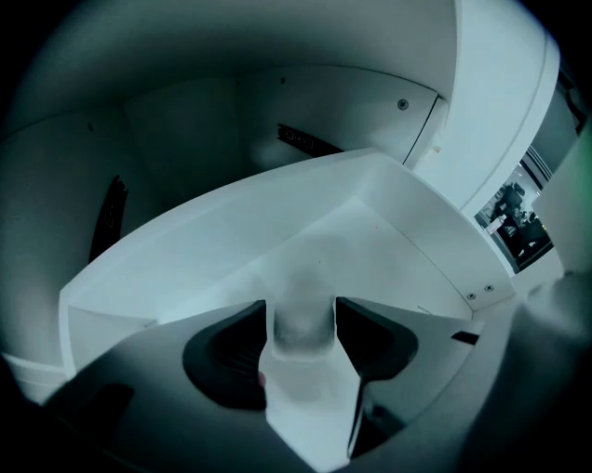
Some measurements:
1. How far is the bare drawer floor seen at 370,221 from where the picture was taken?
183 millimeters, roughly.
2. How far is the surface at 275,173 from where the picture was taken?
107 millimeters, roughly.
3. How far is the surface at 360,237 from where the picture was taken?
169 millimeters, roughly.
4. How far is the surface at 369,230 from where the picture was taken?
174 millimeters, roughly.
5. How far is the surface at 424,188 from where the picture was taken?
124 millimeters, roughly.
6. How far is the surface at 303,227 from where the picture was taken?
168 millimeters, roughly.
